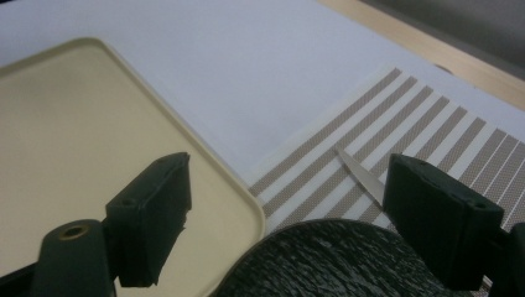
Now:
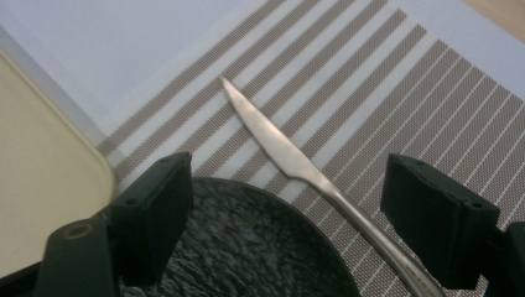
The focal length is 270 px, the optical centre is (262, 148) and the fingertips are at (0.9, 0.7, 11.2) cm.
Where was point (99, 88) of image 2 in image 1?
[242, 150]
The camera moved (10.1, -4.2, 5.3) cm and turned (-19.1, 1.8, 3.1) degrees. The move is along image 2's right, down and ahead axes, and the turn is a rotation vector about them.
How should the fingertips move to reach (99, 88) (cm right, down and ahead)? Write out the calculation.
In image 1: (242, 150)
Lens distortion: small
With the camera's turn undone = (242, 150) rotated by (19.1, -1.8, -3.1) degrees = (230, 58)
Shift in x = 230 − 99 = 131 px
Pixels from centre = 230 − 262 = -32 px
Depth = (focal length × move right − pixels from centre × move ahead) / shift = (270 × 10.1 − (-32) × 5.3) / 131 = (2727 − (-169.6)) / 131 = 2896.6 / 131 = 22.1 cm
Right of the camera = (x − centre x) × depth / focal length = (99 − 262) × 22.1 / 270 = -13.3 cm
Down from the camera = (y − centre y) × depth / focal length = (88 − 148) × 22.1 / 270 = -4.9 cm
From the fingertips = (right, down, depth) − fingertips = (-13.3, -4.9, 22.1) − (0.9, 0.7, 11.2) = (-14.2, -5.6, 10.9) cm
Between the fingers? no
